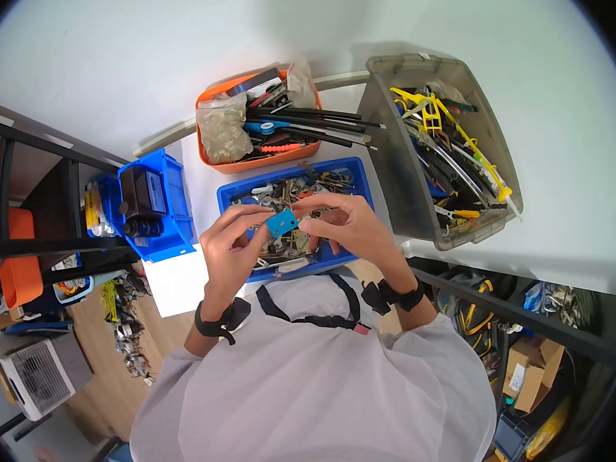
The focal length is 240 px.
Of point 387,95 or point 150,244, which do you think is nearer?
point 387,95

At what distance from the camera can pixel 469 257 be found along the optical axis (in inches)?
32.21

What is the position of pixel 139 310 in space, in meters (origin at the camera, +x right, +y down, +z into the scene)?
(-1.292, 0.614, 1.413)

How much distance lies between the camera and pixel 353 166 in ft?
2.28

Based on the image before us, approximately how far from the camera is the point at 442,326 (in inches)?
13.55

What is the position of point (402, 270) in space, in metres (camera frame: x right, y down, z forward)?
(0.131, 0.054, 0.306)

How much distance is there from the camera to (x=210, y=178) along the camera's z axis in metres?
0.73

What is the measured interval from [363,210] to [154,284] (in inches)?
29.15

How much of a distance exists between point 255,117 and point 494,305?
3.160 feet

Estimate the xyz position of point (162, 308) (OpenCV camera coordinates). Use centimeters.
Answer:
(-51.5, 27.6, 69.4)

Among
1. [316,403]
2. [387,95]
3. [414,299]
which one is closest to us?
[316,403]

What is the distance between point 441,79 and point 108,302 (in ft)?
7.74

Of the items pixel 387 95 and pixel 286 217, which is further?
pixel 387 95

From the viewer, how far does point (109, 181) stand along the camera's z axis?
72.7 centimetres

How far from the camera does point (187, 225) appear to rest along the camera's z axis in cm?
66.2

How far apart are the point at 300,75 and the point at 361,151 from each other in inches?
12.64

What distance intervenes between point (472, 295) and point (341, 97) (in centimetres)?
84.9

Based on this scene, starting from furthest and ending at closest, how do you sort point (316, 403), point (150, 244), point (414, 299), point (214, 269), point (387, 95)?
point (150, 244)
point (387, 95)
point (414, 299)
point (214, 269)
point (316, 403)

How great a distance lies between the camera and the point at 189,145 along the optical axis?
28.05 inches

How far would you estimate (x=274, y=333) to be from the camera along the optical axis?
14.67 inches

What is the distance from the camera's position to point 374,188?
0.75m

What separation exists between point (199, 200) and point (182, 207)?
0.200ft

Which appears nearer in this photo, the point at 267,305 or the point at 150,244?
the point at 267,305
